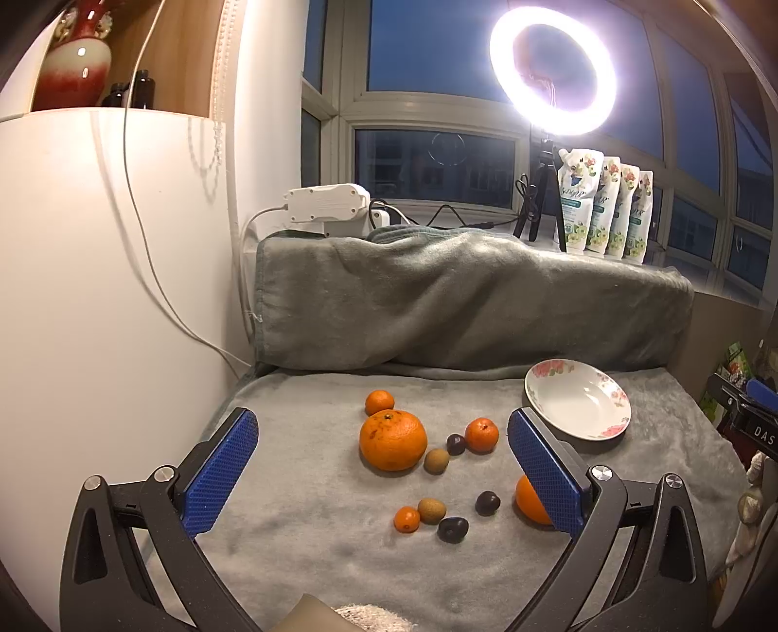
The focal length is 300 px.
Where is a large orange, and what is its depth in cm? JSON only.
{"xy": [393, 440], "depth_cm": 28.2}
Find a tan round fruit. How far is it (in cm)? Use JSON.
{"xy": [431, 507], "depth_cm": 23.5}
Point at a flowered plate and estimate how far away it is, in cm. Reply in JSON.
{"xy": [574, 395], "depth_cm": 38.2}
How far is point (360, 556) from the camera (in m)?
0.202
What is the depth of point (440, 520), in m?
0.233
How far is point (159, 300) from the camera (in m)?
0.249
